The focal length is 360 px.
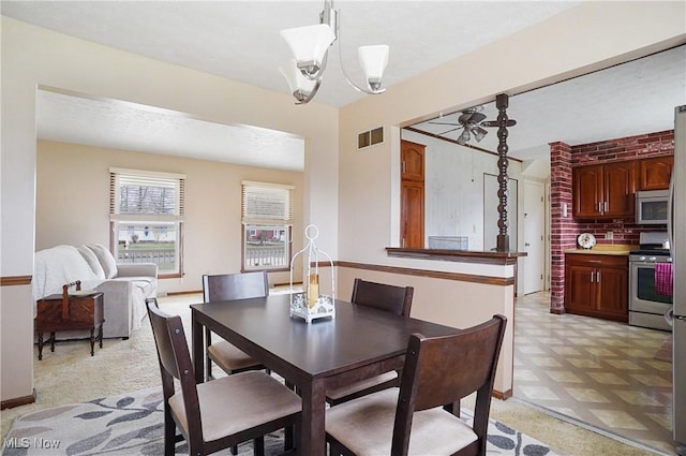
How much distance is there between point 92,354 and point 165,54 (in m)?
2.75

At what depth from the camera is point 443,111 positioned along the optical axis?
2900 mm

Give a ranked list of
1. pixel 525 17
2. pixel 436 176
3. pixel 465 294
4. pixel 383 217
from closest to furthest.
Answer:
pixel 525 17, pixel 465 294, pixel 383 217, pixel 436 176

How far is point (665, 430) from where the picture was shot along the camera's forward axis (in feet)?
6.75

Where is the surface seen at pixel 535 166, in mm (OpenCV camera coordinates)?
(3498, -1111, 6492)

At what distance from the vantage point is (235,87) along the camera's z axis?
327 centimetres

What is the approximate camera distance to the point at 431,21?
7.59 feet

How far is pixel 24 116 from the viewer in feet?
7.84

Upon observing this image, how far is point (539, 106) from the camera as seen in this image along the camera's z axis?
372 centimetres

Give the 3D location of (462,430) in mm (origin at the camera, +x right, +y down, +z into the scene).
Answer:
(415, 704, 1241)

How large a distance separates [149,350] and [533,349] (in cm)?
376

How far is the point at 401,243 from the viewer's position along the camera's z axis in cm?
390

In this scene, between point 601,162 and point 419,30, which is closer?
point 419,30

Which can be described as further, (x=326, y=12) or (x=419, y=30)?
(x=419, y=30)

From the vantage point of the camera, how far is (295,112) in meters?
3.62

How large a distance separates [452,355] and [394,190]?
2.49 meters

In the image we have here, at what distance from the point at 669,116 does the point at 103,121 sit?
260 inches

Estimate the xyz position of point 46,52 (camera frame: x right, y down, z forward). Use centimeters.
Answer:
(-205, -122, 247)

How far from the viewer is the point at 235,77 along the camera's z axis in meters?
3.19

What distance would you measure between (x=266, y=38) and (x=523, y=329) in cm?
405

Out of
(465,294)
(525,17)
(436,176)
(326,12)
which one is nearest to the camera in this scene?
(326,12)

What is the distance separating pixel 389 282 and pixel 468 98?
1.71m

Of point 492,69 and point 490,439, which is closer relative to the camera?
point 490,439
